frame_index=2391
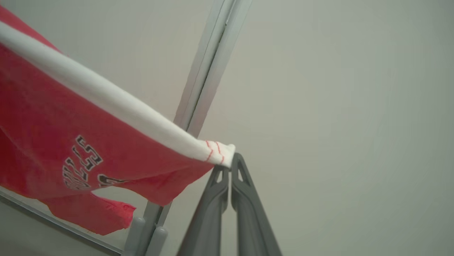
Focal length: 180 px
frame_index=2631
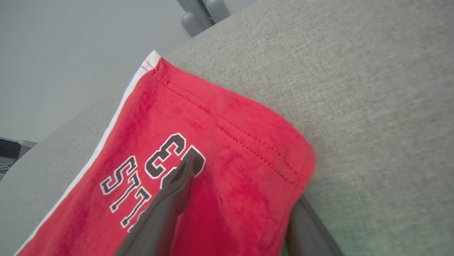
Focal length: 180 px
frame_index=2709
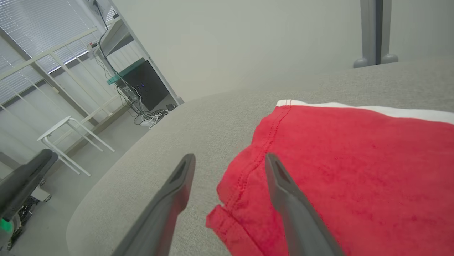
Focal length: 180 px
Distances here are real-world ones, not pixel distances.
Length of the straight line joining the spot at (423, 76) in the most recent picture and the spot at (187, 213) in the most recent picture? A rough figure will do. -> 34cm
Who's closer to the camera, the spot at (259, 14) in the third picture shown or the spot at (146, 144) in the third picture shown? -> the spot at (146, 144) in the third picture shown
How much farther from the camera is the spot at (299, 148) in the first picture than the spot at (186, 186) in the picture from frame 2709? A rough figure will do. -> 33cm
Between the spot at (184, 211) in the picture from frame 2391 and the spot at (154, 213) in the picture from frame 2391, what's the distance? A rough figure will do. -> 10cm
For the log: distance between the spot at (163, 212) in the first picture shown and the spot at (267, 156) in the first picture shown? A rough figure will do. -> 33cm
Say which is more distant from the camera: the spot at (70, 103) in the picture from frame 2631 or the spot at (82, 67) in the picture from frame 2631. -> the spot at (70, 103) in the picture from frame 2631
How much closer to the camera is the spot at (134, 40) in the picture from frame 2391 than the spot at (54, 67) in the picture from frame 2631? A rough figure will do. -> 10cm
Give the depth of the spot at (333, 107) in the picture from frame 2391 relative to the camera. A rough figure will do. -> 41cm
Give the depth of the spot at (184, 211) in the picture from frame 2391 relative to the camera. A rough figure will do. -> 48cm
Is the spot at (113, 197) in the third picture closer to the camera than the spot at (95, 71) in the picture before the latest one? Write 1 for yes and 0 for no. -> 1
